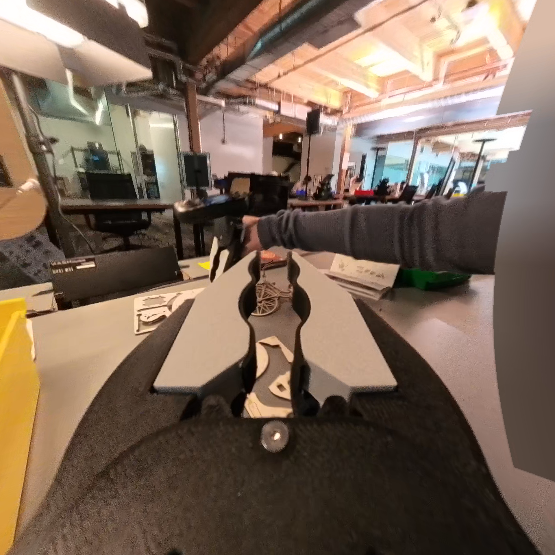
1. What's the distance between the point at [258, 432] and the point at [116, 52] (centimetres)? Round it. Digits only.
58
2. what depth is the point at [65, 413] at
I need it in centimetres. Round it. Digits only.
23
3. what is distance of the point at [360, 11] to the camera
I need it in centimetres. Round it. Digits only.
238
4. Need to know if the point at [116, 52] is further from the camera than the point at [34, 410].
Yes
5. Which object has the greater depth, the point at [188, 218] or the point at [258, 432]?
point at [188, 218]
6. Quick one: depth of the point at [415, 248] (centimetres)? Round it. Digits only.
36
7. Not the pixel distance, the real one: how far is the point at [415, 248] from the point at [34, 410] (centimetres)? Round it. Digits only.
50
